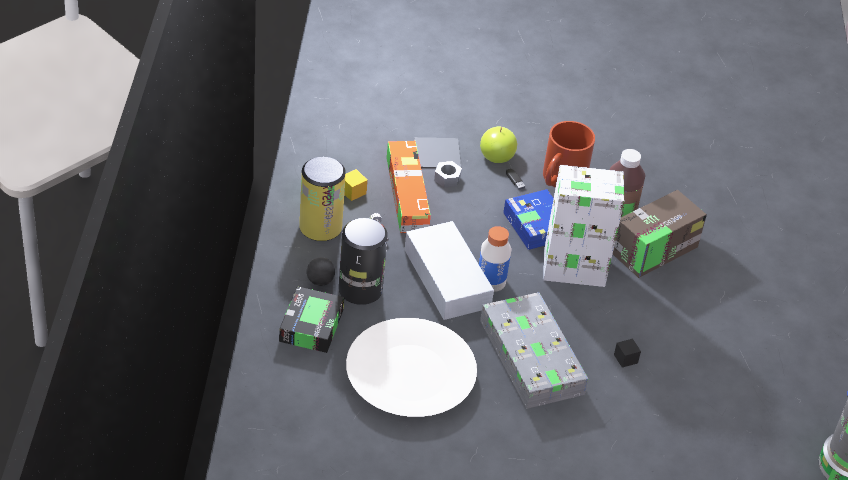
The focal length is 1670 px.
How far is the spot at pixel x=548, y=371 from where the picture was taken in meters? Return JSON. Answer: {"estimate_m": 2.36}
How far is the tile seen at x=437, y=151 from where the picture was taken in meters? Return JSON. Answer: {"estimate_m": 2.73}
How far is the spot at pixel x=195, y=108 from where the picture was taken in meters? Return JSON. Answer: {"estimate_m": 2.91}
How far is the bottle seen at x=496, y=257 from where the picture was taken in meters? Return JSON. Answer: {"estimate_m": 2.47}
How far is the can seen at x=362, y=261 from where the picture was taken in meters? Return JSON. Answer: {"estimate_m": 2.41}
